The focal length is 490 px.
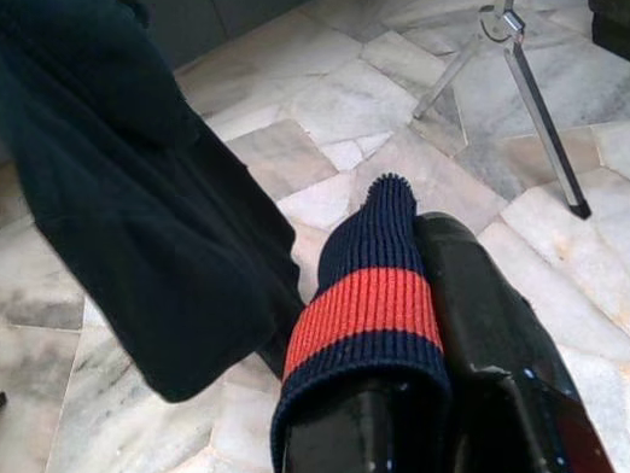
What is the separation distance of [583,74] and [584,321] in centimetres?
62.4

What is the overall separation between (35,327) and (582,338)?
3.497ft

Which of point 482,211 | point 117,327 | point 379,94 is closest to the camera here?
point 117,327

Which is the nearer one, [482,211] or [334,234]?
[334,234]

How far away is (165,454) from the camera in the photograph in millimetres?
820

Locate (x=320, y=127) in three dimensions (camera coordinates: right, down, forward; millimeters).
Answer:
(14, -267, 1200)

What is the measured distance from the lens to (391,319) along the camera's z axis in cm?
6.3

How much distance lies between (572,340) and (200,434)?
2.091 ft

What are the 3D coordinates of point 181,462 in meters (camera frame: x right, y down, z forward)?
(-0.222, 0.378, 0.805)

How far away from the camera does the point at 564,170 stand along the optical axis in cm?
84.9

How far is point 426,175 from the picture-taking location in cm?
103.3

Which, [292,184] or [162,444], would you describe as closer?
[162,444]

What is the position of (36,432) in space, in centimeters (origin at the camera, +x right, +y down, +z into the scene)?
(-51.4, 36.3, 90.0)

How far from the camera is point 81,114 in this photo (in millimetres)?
315

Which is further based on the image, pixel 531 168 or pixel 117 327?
pixel 531 168

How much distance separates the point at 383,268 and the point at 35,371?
1109 millimetres

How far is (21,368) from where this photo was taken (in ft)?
3.256

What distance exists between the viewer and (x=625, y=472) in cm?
65.3

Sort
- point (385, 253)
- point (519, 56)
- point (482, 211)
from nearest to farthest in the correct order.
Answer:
point (385, 253) → point (519, 56) → point (482, 211)

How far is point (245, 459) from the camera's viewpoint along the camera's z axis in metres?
0.782

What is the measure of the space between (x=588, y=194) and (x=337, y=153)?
53.2 cm

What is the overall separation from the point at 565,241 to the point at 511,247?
0.095 m

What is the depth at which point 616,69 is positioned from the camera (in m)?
1.080
